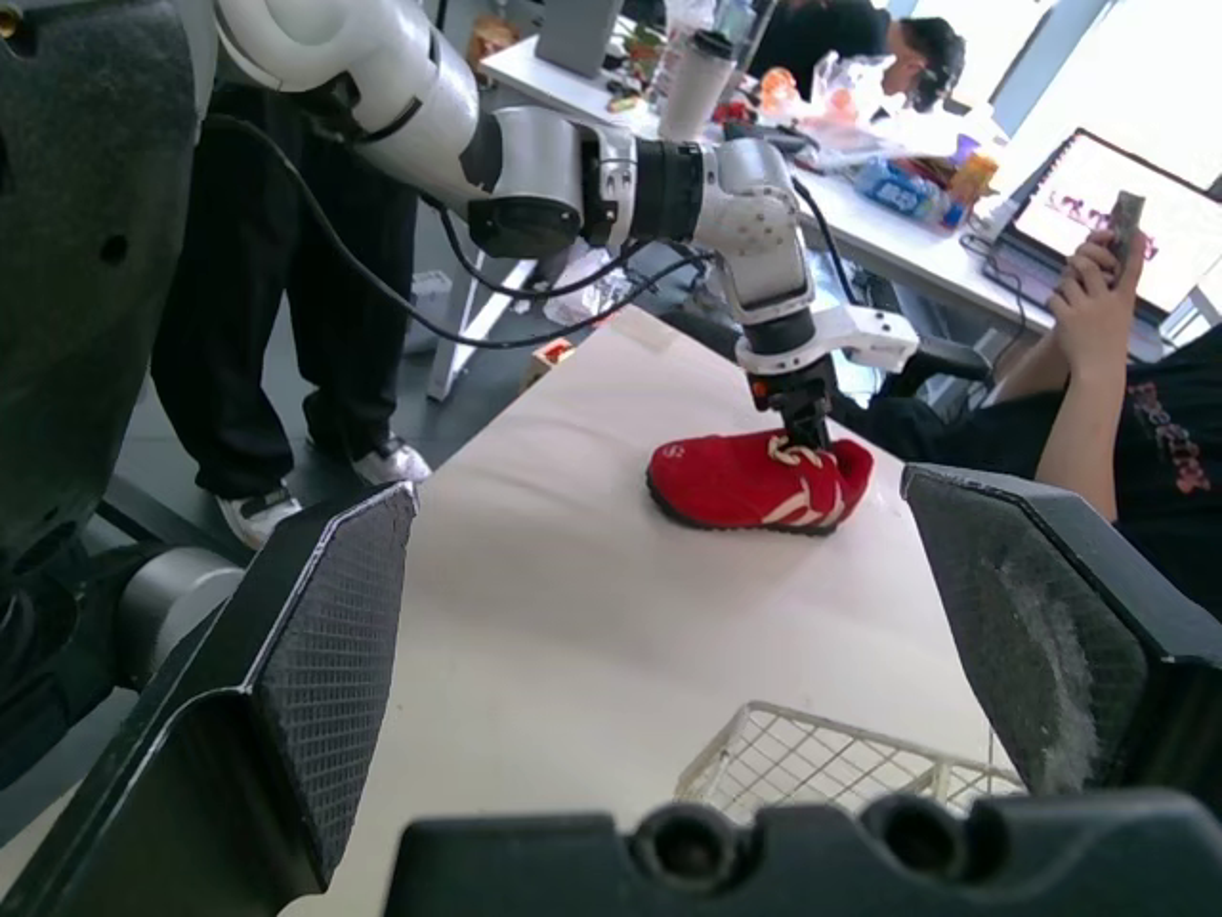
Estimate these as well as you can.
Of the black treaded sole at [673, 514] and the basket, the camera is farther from the black treaded sole.
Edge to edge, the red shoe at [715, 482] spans 7 cm.
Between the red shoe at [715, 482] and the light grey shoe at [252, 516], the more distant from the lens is the light grey shoe.
